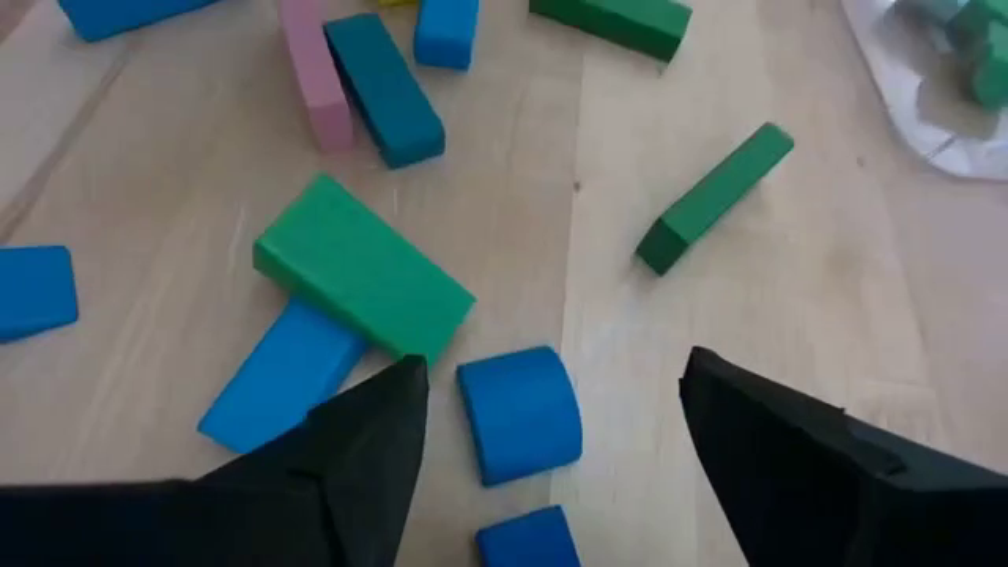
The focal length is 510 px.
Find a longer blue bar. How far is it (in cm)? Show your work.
Location: (281, 380)
Edges: (234, 451), (332, 320)
Apparent span = √((332 − 234)² + (451 − 320)²) = 164 px
Physical span ≈ 4.4 cm
Distance = focal length × physical span ÷ apparent span = 510 × 4.4 ÷ 164 = 13.7 cm
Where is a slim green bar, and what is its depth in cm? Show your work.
Location: (717, 196)
Edges: (699, 181), (728, 210)
Apparent span = √((728 − 699)² + (210 − 181)²) = 41 px
Physical span ≈ 1.5 cm
Distance = focal length × physical span ÷ apparent span = 510 × 1.5 ÷ 41 = 18.7 cm
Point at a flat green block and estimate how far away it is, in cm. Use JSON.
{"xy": [364, 268], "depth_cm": 14.8}
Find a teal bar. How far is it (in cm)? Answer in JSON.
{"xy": [381, 90], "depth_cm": 19.7}
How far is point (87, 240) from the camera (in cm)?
17.0
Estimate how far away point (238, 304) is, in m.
0.17
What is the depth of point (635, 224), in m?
0.20
